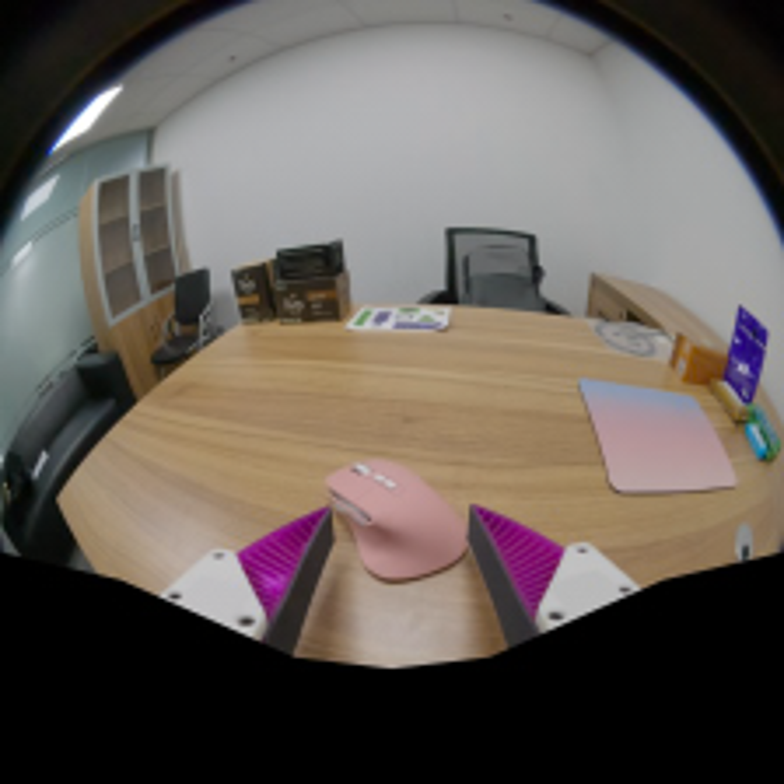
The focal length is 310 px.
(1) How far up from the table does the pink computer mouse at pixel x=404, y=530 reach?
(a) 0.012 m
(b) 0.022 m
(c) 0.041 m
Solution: c
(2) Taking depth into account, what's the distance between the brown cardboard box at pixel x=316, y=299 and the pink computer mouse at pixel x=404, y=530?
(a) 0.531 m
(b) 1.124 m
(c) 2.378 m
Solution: a
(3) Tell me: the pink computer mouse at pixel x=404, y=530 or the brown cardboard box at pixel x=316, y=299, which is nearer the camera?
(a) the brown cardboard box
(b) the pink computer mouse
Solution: b
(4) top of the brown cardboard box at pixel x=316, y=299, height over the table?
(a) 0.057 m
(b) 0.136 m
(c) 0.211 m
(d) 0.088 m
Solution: d
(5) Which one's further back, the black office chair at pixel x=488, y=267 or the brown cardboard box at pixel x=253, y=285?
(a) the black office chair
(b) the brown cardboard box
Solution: a
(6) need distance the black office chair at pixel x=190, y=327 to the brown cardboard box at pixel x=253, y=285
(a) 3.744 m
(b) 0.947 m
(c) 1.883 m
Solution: c
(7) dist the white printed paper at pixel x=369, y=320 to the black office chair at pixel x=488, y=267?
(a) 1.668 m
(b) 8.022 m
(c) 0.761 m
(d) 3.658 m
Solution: c
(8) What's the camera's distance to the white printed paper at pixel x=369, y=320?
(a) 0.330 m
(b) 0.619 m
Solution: b
